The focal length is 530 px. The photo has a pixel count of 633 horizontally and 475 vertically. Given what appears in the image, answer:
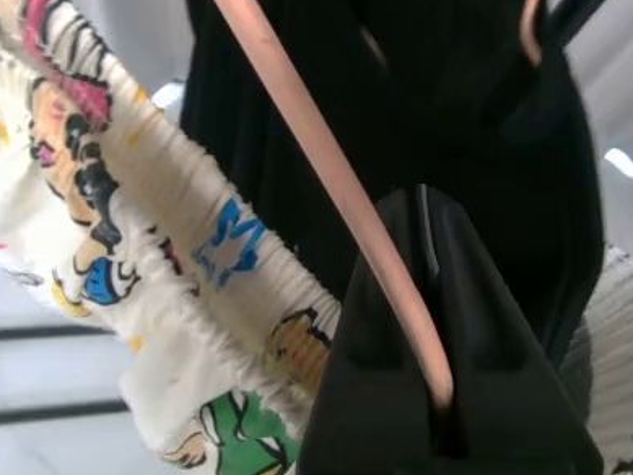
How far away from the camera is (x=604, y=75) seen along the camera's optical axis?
3.818ft

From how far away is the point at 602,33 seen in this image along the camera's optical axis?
3.427 feet

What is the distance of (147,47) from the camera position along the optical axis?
1144mm

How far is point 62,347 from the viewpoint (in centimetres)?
102.8

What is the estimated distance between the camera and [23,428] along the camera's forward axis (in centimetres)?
96.5

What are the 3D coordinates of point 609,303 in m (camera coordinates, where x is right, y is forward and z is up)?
(0.508, 0.871, -0.115)

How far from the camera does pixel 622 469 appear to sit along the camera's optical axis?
654 mm

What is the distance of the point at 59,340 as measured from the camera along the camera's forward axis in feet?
3.385

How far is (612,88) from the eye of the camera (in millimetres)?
1214

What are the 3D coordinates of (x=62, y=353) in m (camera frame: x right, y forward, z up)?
(-0.465, 1.025, -0.213)

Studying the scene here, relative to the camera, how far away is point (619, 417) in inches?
29.35
